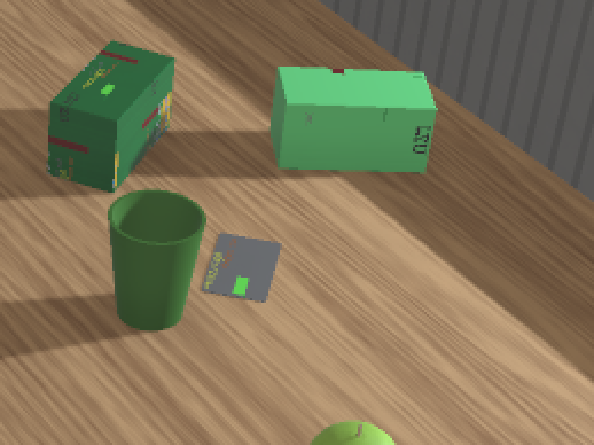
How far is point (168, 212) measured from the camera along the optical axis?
135.6 centimetres

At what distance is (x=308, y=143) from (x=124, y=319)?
0.945ft

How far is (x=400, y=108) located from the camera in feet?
5.063

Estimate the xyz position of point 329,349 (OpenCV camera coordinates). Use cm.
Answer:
(2.6, 10.2, 135.7)

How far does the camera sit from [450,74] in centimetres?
204.4

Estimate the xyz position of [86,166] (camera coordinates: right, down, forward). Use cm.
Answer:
(-18.2, -4.8, 149.5)

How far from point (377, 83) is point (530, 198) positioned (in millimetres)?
178

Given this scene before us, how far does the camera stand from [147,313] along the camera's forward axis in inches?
52.68

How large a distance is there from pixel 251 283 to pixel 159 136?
0.743 ft

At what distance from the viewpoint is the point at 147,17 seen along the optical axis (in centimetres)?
177.2

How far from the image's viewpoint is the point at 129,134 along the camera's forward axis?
1498mm

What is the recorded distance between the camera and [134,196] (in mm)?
1343

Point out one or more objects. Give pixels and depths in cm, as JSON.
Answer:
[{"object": "card", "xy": [241, 267], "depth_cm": 143.3}, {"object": "cup", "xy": [154, 267], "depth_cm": 130.5}, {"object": "box", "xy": [352, 120], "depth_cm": 154.4}]

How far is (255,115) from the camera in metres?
1.637
